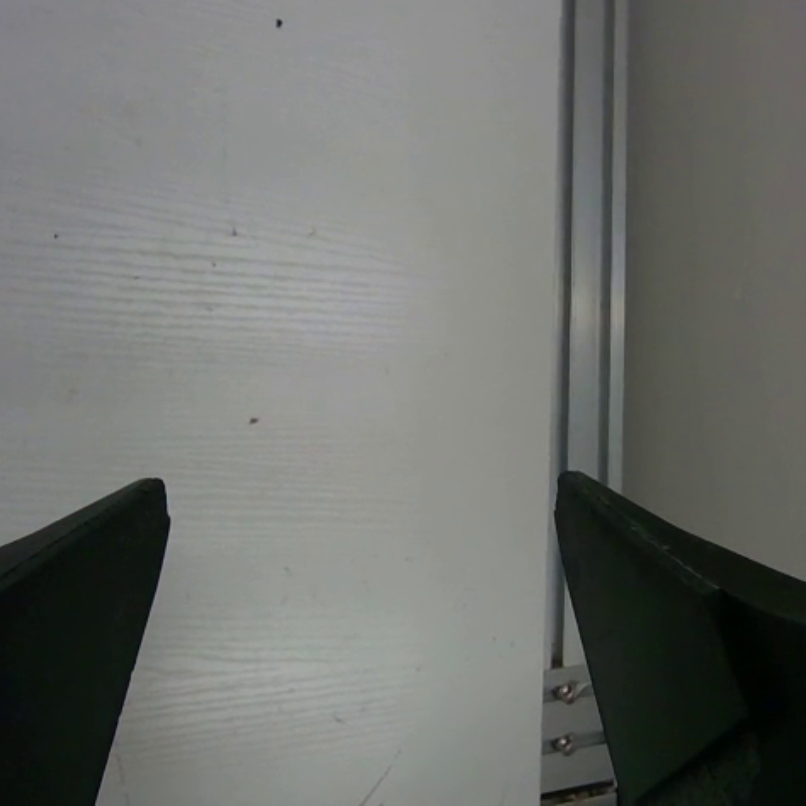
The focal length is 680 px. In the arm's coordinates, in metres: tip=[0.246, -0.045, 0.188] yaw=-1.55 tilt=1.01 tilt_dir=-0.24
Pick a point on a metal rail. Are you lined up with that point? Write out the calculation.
Metal rail: pixel (592, 330)
Spot straight below the gripper: (235, 476)
Gap right in the picture ≈ 0.209 m
Gap up in the picture ≈ 0.081 m
Picture right, in the arm's axes = (cos(yaw), sin(yaw)) = (cos(-1.55), sin(-1.55)) = (0.021, -1.000)
Picture up, in the arm's axes = (-sin(yaw), cos(yaw)) = (1.000, 0.021)
Move = gap right * picture right + gap up * picture up = 0.209 * (0.021, -1.000) + 0.081 * (1.000, 0.021) = (0.085, -0.207) m
Target = tip + move = (0.246, -0.045) + (0.085, -0.207) = (0.331, -0.252) m
Length of the move = sqrt(0.085^2 + (-0.207)^2) = 0.224 m
Lined up (within 0.02 m)? 0.224 >= 0.02, so no
